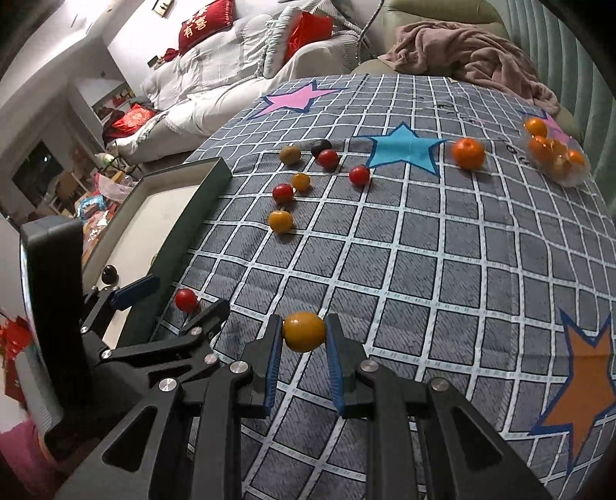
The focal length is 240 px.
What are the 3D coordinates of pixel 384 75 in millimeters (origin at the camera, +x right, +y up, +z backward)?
(203, 466, -425)

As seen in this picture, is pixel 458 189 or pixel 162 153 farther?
pixel 162 153

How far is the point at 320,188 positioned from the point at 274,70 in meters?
1.133

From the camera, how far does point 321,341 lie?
0.114 meters

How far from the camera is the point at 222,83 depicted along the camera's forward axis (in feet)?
4.539

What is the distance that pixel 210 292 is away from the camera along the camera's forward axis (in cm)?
20.9

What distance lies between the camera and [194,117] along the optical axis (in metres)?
1.196

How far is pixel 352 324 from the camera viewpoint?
16.0cm

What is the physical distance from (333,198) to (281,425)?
0.670ft

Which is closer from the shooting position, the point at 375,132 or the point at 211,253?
the point at 211,253

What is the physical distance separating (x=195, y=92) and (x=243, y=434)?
2.292 metres

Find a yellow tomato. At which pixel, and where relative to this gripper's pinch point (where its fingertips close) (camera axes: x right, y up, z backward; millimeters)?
[304, 331], offset (0, 4, 19)

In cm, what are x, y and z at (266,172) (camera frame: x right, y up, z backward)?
(-4.6, 11.7, -28.9)

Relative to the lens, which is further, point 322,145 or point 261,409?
point 322,145

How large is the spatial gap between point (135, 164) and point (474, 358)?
2996 millimetres

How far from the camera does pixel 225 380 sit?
7.0 centimetres

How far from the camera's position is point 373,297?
16.5 cm

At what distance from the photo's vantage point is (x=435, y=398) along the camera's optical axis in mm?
58
